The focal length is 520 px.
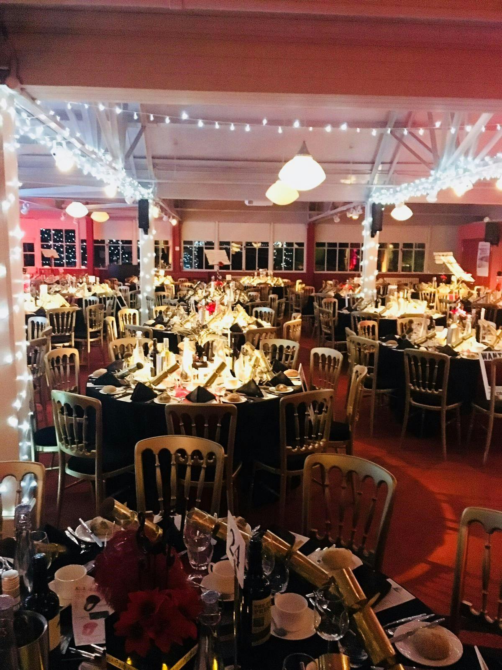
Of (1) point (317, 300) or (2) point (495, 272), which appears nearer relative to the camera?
(1) point (317, 300)

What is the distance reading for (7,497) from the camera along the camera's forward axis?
3.33 m

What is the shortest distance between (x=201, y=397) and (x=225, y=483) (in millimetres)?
579

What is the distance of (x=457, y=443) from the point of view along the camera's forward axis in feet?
16.8

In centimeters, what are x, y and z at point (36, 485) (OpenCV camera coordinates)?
(-88, 62, 212)

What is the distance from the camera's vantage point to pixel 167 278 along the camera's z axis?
47.9ft

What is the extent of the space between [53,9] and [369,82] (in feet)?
7.14

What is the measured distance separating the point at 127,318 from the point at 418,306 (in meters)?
4.70

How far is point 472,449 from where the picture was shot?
196 inches

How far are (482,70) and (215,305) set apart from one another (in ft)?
13.2

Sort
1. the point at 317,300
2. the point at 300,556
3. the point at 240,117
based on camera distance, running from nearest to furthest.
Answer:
the point at 300,556
the point at 240,117
the point at 317,300

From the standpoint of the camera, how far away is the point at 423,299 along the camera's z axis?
12.6 metres

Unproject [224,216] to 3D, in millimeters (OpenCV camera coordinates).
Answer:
(-905, -4027, 17578)

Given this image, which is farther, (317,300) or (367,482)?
(317,300)

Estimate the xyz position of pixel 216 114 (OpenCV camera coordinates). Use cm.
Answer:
(-53, -335, 784)

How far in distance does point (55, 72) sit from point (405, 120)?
6.06m

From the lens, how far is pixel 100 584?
1.23m

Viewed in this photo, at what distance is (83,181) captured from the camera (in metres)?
9.74

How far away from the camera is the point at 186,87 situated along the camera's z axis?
3562 mm

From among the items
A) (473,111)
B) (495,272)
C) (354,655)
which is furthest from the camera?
(495,272)

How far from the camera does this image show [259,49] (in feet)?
11.6

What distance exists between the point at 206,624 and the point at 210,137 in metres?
8.92
